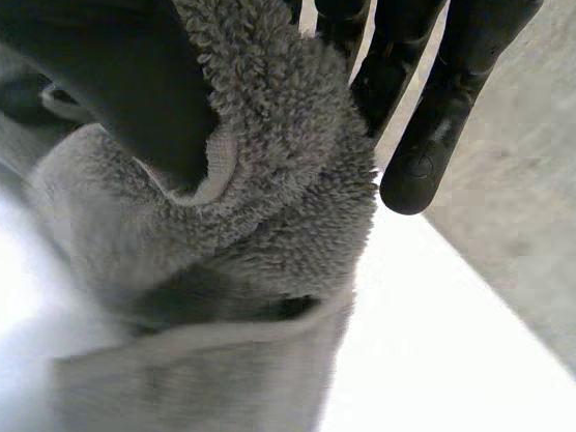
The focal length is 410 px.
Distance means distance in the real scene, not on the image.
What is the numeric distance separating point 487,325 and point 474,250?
12.9 cm

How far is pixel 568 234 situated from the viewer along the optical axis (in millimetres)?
564

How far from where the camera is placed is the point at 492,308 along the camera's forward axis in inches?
23.07

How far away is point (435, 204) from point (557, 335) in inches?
9.77

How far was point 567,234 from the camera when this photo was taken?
56.4 cm

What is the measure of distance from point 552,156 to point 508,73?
0.136m

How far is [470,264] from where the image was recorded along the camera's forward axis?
637mm

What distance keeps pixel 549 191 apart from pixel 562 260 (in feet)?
0.322

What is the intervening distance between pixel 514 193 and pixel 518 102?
13.1 centimetres

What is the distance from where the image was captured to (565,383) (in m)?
0.548

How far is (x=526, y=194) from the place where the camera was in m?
0.587

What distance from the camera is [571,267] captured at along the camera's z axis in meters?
0.566

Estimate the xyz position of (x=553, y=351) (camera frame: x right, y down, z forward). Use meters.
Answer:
(0.377, 0.193, 0.586)

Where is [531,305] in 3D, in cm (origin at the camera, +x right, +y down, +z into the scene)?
(35.4, 12.9, 59.7)

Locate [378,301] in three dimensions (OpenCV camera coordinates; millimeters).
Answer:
(100, 95, 457)

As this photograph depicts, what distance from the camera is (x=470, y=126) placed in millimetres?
621

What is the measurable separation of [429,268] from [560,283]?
0.622ft

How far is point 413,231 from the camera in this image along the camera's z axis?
61.3 centimetres
